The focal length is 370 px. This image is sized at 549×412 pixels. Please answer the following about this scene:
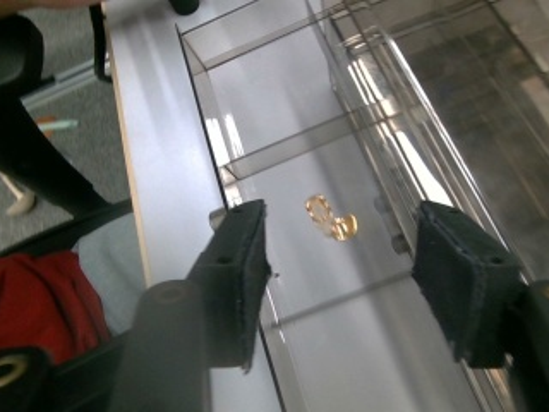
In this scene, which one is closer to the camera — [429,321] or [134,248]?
[429,321]

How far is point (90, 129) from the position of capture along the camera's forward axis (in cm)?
125.4

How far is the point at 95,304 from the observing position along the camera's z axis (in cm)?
36.8

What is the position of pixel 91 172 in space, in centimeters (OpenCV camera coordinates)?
(-55.6, -10.3, 119.5)

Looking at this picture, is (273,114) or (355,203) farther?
(273,114)

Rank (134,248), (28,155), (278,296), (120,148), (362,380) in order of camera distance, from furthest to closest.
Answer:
(120,148)
(28,155)
(134,248)
(278,296)
(362,380)

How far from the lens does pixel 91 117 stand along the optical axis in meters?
1.268

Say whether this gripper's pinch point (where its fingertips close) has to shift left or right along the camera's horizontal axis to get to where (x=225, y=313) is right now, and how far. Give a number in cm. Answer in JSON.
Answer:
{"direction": "left", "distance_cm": 2.8}

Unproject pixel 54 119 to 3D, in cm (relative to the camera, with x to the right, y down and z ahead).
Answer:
(-73.1, -29.0, 130.9)

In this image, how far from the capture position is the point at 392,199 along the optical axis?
0.223 meters

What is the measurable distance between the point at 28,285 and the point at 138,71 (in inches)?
8.65

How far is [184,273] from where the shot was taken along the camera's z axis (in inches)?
9.73

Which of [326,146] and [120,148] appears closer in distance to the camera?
[326,146]

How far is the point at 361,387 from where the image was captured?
0.651 ft

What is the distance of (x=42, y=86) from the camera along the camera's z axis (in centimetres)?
137.1

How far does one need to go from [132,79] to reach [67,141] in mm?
1097

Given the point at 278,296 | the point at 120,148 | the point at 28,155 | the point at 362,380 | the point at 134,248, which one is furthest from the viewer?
the point at 120,148

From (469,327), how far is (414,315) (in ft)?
0.472

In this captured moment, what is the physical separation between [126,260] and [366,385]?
0.908 ft

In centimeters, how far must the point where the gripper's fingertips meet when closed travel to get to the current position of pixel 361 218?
12.2

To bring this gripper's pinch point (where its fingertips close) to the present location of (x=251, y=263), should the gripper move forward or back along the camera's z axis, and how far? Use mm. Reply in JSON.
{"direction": "back", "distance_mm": 31}

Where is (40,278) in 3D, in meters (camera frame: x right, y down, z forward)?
(-0.223, 0.070, 0.377)

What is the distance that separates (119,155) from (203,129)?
39.56 inches

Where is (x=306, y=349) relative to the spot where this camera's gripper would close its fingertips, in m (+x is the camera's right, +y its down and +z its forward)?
(-0.001, 0.075, 0.101)

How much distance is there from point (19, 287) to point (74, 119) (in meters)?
1.083

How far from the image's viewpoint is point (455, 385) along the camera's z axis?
0.613ft

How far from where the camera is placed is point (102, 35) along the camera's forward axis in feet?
1.352
